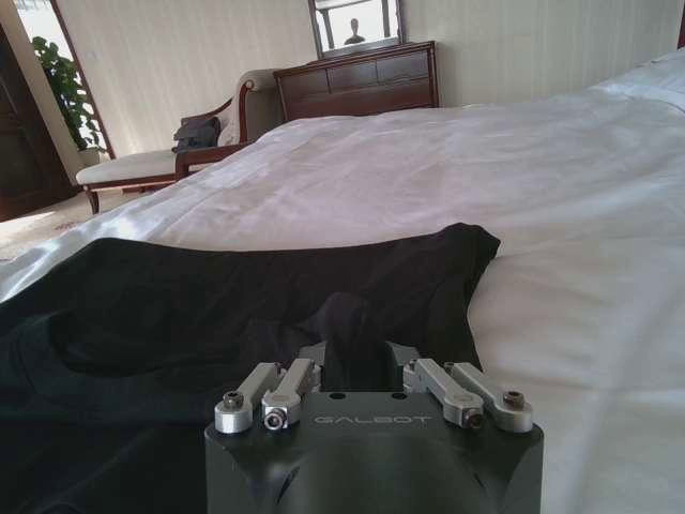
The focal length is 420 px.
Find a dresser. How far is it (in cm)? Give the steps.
Pixel: (379, 80)
Edges: (279, 92), (435, 73)
Size in the image = sqrt((435 - 279)^2 + (92 - 73)^2) = 157 px
Real size ≈ 113.4 cm
Depth = focal length * real size / size in the image = 420 * 113.4 / 157 = 303.4 cm
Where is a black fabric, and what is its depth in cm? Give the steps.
Pixel: (196, 134)
Edges: (173, 137), (220, 129)
Size in the image = sqrt((220 - 173)^2 + (137 - 129)^2) = 48 px
Real size ≈ 39.9 cm
Depth = focal length * real size / size in the image = 420 * 39.9 / 48 = 349.1 cm
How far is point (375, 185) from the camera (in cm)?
65.6
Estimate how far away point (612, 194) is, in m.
0.48
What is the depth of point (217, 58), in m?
3.60
